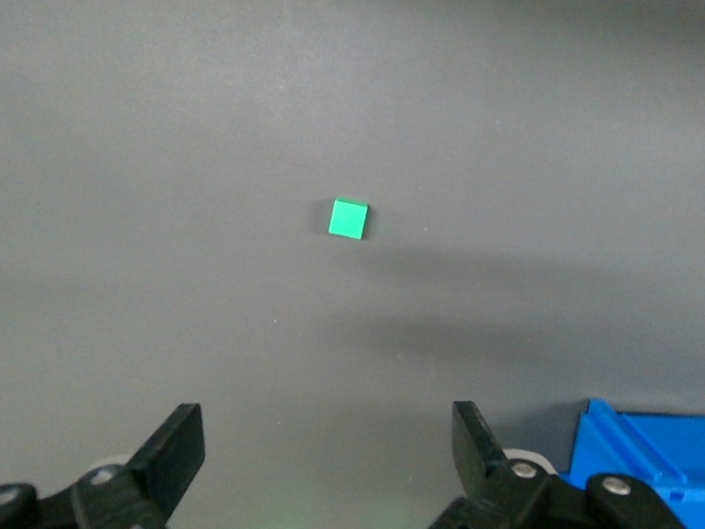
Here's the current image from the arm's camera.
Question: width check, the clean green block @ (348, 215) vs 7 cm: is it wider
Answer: No.

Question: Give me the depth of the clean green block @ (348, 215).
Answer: The depth is 46 cm.

